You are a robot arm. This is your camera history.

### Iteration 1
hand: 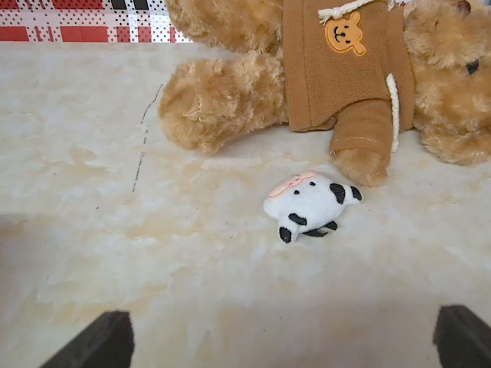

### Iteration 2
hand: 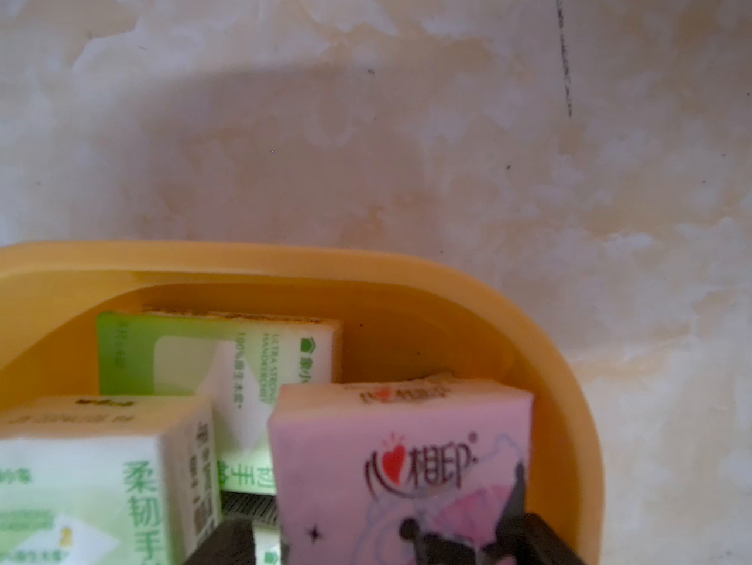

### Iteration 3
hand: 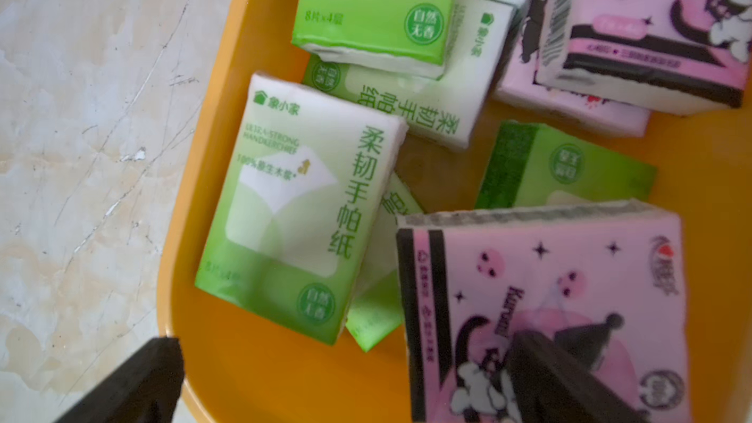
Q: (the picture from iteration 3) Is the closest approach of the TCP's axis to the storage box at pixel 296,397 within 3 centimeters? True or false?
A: False
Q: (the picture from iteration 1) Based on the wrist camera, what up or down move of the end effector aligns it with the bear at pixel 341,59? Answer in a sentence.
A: In the wrist camera image, the vertical offset of the bear at pixel 341,59 from the gripper's pointing line is 2.7 centimeters up.
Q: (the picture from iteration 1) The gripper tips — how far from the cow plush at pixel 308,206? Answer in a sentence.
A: The straight-line distance between the gripper tips and the cow plush at pixel 308,206 is 13.8 centimeters.
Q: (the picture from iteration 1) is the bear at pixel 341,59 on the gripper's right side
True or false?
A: True
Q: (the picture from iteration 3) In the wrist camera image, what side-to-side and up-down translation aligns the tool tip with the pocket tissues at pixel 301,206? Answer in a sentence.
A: Lining up the fingers on the pocket tissues at pixel 301,206 means moving them 1.3 centimeters to the left and 2.2 centimeters up.
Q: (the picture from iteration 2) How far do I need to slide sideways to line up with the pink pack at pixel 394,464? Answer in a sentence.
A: Measured left/right from the fingertips, the pink pack at pixel 394,464 sits 0.3 centimeters to the right.
